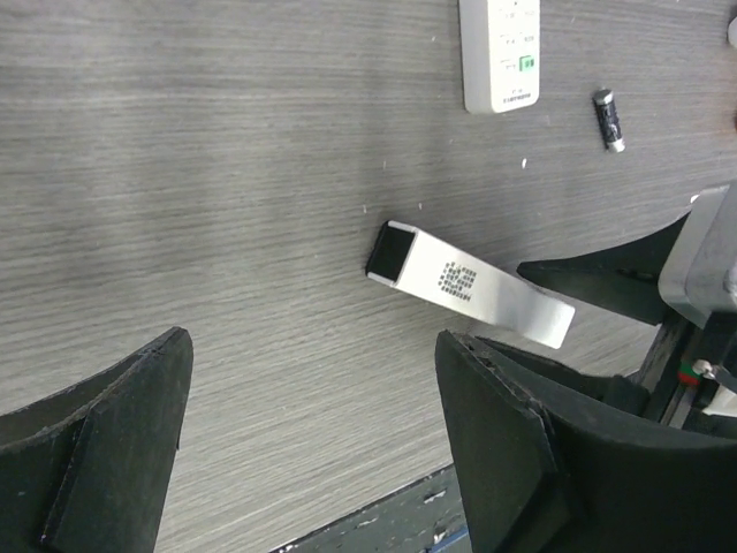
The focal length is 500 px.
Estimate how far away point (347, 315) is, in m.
0.247
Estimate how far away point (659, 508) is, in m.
0.056
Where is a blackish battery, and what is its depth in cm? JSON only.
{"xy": [608, 120], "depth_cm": 31.1}
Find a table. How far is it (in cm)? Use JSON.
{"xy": [74, 174], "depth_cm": 16.8}
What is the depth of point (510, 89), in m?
0.241
